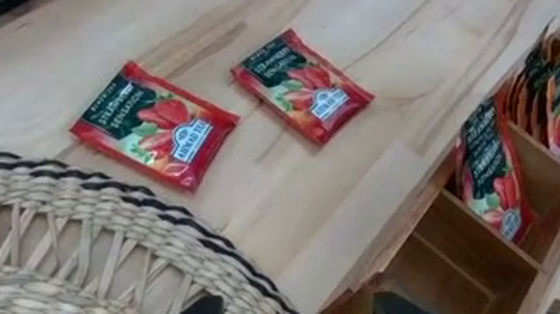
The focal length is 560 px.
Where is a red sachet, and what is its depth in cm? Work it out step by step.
Position in the image: (151, 125)
Edge pixels: (98, 97), (213, 156)
Size in pixels = sqrt((213 - 98)**2 + (156 - 97)**2) = 129 px
Physical size ~ 7.3 cm
Depth = focal length * physical size / size in pixels = 560 * 7.3 / 129 = 31.7 cm
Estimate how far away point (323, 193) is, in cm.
32.4
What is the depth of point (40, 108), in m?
0.303
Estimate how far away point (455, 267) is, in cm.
31.0
